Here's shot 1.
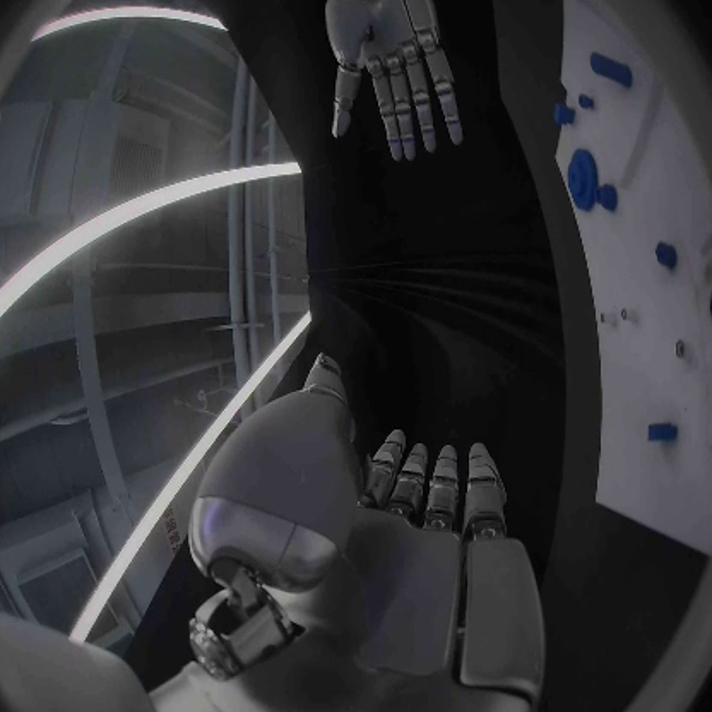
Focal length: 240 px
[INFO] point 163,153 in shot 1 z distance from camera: 1.41 m
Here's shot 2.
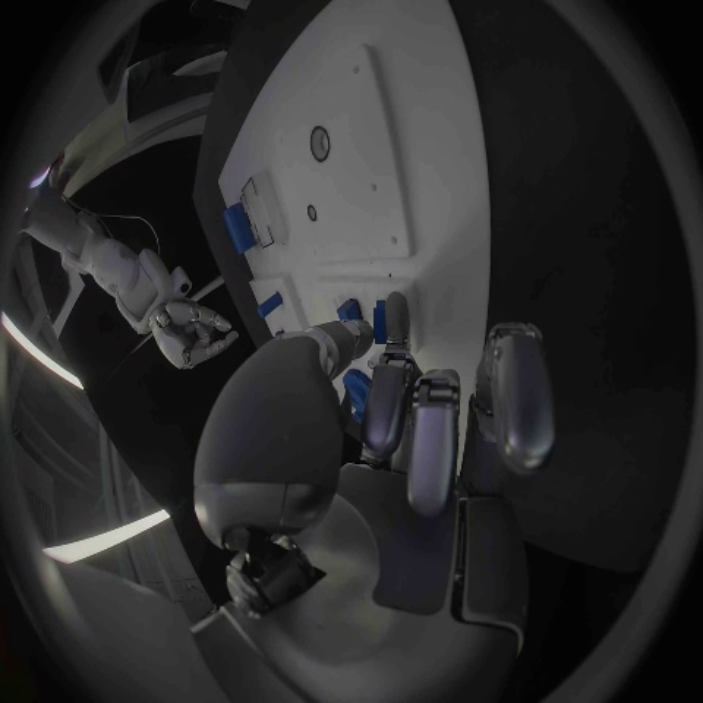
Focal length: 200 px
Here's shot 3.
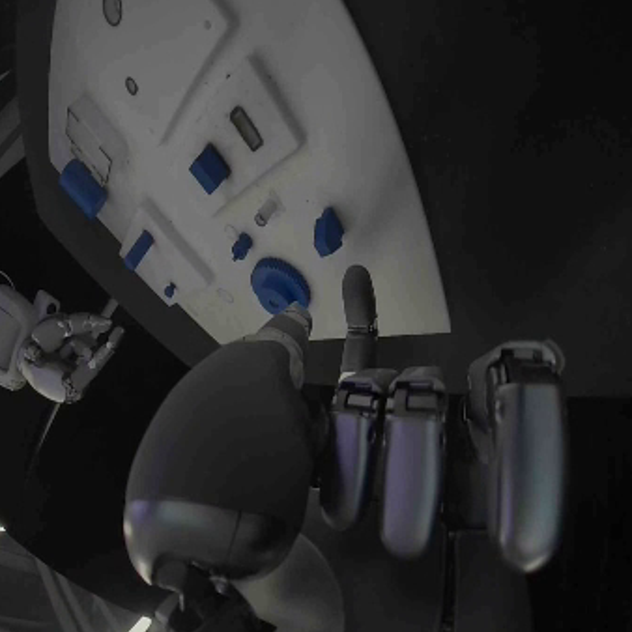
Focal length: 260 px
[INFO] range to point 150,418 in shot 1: 1.48 m
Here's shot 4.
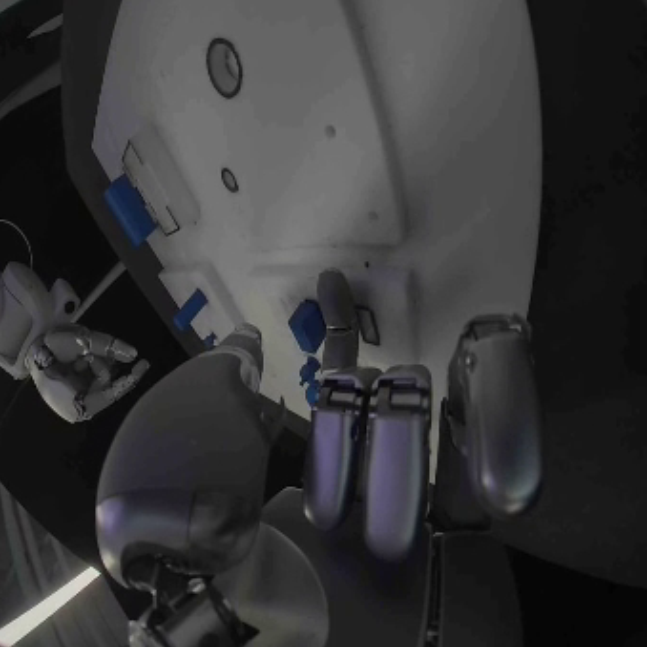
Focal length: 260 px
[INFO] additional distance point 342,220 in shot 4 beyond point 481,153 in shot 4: 0.04 m
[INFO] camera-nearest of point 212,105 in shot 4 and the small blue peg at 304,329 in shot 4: Point 212,105 in shot 4
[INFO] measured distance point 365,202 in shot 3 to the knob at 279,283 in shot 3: 0.10 m
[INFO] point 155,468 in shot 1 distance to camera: 1.57 m
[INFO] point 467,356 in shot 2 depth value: 0.14 m
